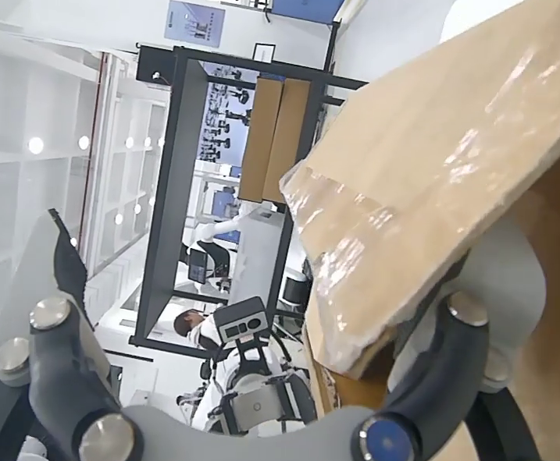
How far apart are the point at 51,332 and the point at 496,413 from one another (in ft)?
0.301

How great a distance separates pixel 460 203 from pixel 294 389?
0.392 m

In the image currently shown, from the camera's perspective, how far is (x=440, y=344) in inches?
2.92

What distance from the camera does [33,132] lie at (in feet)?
15.443

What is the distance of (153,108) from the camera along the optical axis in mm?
5500

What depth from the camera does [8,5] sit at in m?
3.482

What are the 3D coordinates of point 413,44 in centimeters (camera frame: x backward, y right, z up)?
(-178.1, 67.3, 91.1)

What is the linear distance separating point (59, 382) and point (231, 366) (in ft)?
1.442

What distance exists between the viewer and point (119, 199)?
5720 millimetres

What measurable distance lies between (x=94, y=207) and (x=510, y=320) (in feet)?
19.702

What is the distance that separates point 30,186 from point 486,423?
18.642 ft

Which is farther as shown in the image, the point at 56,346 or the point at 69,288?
the point at 69,288

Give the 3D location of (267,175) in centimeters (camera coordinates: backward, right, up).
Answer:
(-89.4, -2.9, 12.4)

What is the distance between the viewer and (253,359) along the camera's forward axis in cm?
48.3

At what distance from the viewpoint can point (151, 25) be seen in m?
3.438

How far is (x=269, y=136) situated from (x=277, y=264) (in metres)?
0.300

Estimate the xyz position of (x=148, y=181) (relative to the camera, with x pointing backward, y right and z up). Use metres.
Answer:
(-5.798, -2.034, 0.711)

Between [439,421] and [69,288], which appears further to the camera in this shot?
[69,288]

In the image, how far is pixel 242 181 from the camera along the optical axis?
0.911 meters

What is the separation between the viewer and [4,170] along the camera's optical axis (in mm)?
4345
